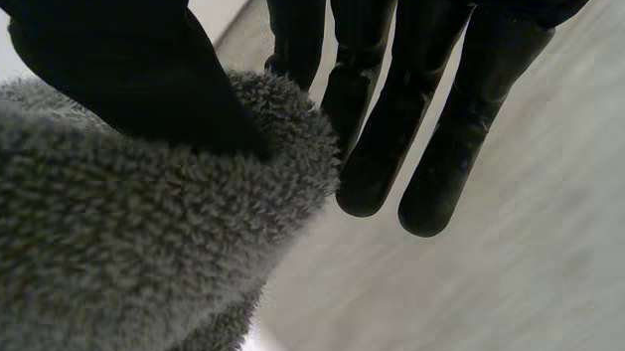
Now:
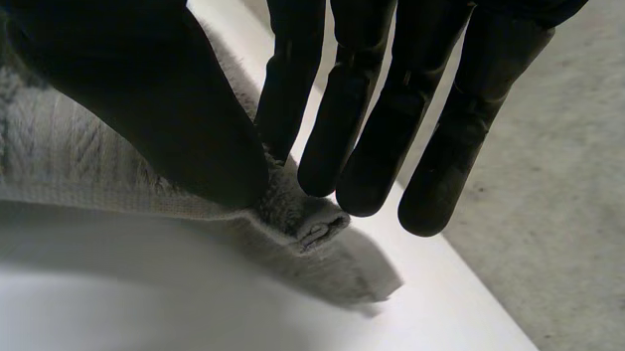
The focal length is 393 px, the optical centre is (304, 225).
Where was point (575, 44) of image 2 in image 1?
[477, 313]
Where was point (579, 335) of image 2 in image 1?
out of view
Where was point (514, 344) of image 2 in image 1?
out of view
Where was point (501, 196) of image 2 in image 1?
out of view
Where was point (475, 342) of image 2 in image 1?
out of view
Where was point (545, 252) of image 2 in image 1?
out of view
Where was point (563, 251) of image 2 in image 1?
out of view
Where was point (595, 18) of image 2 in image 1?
[487, 294]
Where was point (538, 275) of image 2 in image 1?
out of view
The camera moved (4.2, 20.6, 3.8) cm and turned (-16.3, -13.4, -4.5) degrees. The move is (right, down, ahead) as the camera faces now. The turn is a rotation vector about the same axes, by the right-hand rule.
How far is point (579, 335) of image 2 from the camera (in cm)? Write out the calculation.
Same point in image 1: out of view, so can't triangulate
Depth by eye ~ 44.9 cm
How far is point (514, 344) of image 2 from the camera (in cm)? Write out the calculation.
Same point in image 1: out of view, so can't triangulate
Depth by eye ~ 43.0 cm
